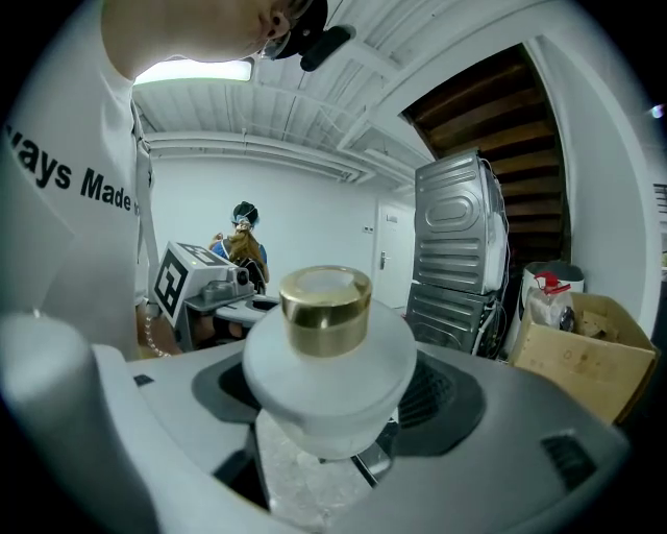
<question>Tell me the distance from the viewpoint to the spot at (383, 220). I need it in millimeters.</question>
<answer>2746 millimeters</answer>
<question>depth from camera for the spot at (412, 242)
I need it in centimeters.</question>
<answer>311.8 centimeters</answer>
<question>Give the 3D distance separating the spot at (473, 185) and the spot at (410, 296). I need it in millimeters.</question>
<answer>826 millimeters</answer>
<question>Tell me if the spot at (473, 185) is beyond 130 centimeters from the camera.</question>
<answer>no</answer>
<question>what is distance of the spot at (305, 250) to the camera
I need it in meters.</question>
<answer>2.204 meters</answer>
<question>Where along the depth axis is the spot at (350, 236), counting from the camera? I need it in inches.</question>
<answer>98.0 inches</answer>
